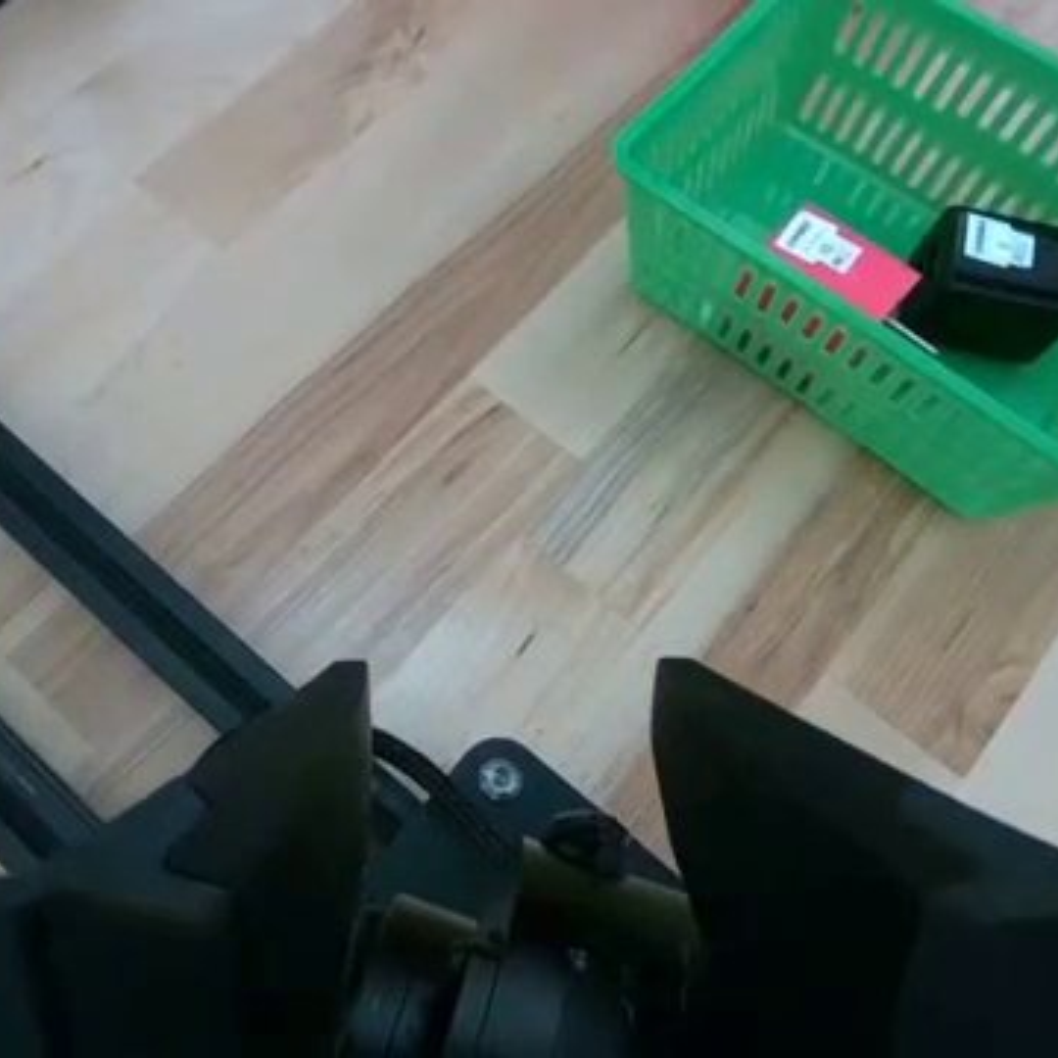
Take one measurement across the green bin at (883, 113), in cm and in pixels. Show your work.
True span ≈ 11.6 cm
Edges: (821, 415), (1050, 55)
Span in the image = √((1050 - 821)² + (415 - 55)²) = 427 px
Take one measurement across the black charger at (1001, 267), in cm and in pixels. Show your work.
True span ≈ 3.8 cm
Edges: (983, 353), (1012, 218)
Span in the image = √((1012 - 983)² + (353 - 218)²) = 138 px
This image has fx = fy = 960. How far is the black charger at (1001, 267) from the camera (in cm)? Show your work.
Distance from the camera = focal length × true span / span in the image = 960 × 3.8 / 138 = 26.4 cm
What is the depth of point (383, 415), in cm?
28.2
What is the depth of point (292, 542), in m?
0.267
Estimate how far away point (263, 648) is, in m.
0.256
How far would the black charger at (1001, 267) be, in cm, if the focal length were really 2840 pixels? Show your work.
Distance from the camera = focal length × true span / span in the image = 2840 × 3.8 / 138 = 78.2 cm
